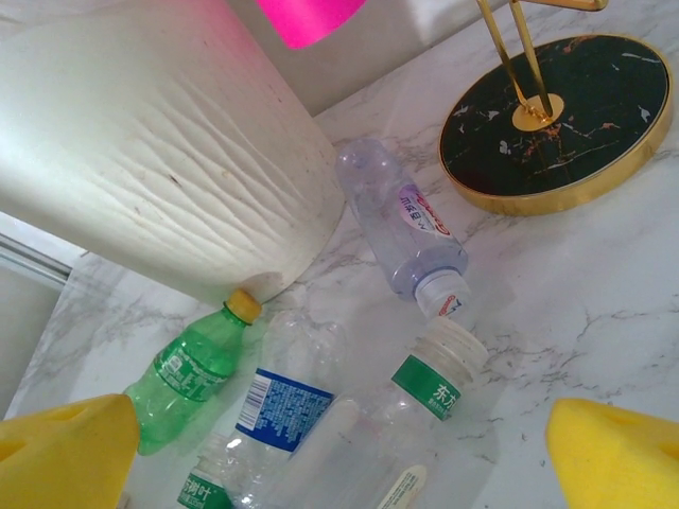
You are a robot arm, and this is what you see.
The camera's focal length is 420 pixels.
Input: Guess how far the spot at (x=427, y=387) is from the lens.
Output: About 0.226 m
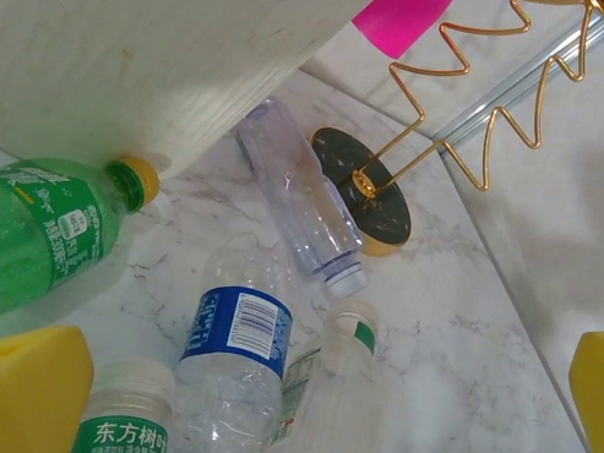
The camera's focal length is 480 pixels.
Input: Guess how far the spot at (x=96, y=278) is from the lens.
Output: About 0.276 m
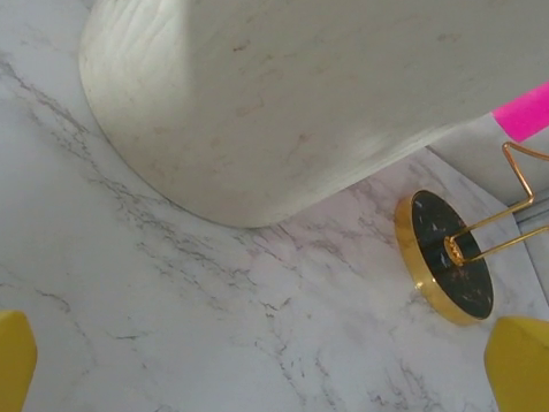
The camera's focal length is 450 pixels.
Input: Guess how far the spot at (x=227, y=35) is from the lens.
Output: About 0.204 m
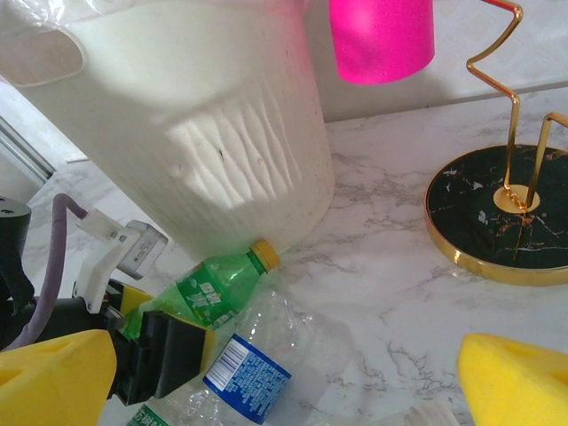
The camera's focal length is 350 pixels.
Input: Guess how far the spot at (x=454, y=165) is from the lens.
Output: About 0.360 m
